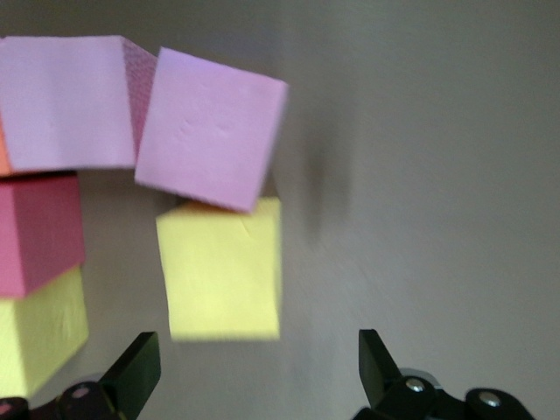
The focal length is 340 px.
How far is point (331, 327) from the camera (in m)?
0.242
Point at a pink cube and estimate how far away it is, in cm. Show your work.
Location: (74, 94)
Edges: (78, 38), (78, 168)
Size in pixels = 168 - 38 = 130 px
Actual size ~ 5.8 cm
Distance from the camera = focal length * actual size / size in pixels = 340 * 5.8 / 130 = 15.2 cm
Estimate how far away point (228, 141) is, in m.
0.159
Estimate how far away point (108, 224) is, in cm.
23.2
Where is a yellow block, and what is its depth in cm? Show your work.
Location: (220, 254)
Edges: (218, 208), (221, 339)
Size in pixels = sqrt((221 - 218)**2 + (339 - 208)**2) = 131 px
Actual size ~ 6.7 cm
Distance from the camera = focal length * actual size / size in pixels = 340 * 6.7 / 131 = 17.4 cm
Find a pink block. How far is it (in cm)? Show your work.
Location: (214, 114)
Edges: (190, 196), (226, 67)
Size in pixels = sqrt((226 - 190)**2 + (196 - 67)**2) = 134 px
Actual size ~ 6.3 cm
Distance from the camera = focal length * actual size / size in pixels = 340 * 6.3 / 134 = 16.0 cm
